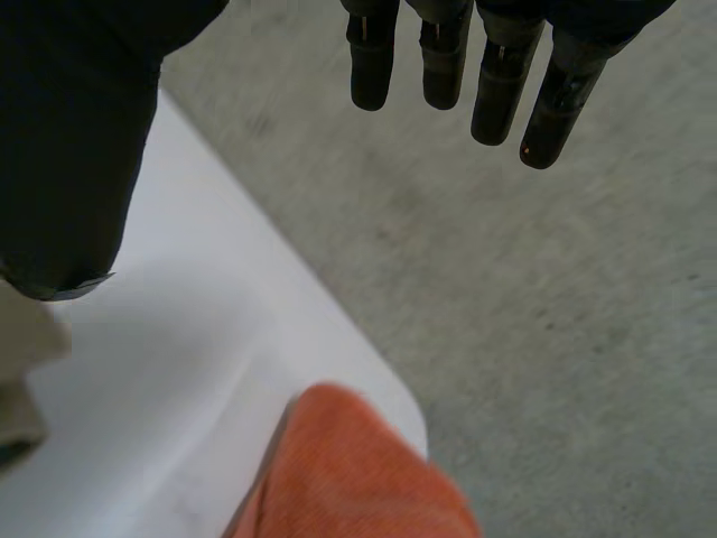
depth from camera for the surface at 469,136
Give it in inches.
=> About 20.6 inches.
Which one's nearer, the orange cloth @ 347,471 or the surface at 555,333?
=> The orange cloth @ 347,471.
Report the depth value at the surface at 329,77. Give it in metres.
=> About 0.523 metres.
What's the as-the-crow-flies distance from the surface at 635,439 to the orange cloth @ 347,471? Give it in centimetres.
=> About 53.8 centimetres.
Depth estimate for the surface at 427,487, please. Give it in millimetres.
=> About 312 millimetres.
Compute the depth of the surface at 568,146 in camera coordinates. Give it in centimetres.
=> About 51.5 centimetres.
